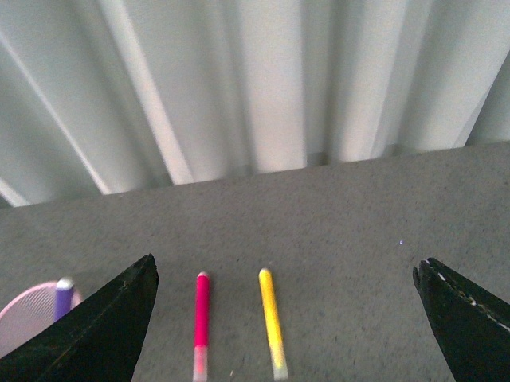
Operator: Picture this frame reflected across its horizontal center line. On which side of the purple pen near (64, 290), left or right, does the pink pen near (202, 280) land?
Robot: right
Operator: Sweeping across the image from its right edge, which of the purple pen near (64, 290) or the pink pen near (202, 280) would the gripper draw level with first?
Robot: the pink pen
